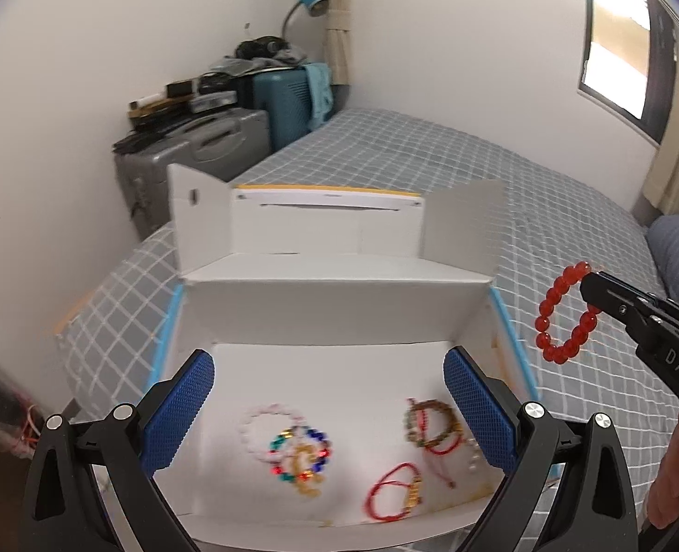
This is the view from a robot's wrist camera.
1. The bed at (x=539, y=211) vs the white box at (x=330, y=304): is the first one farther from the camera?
Yes
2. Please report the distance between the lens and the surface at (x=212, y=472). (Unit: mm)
Roughly 227 mm
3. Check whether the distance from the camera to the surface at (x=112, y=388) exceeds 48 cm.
No
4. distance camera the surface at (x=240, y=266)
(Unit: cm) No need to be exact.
Roughly 32 cm
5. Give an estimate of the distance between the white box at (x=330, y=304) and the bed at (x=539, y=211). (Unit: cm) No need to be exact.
Roughly 80 cm
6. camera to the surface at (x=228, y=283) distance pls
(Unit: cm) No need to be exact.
Roughly 26 cm
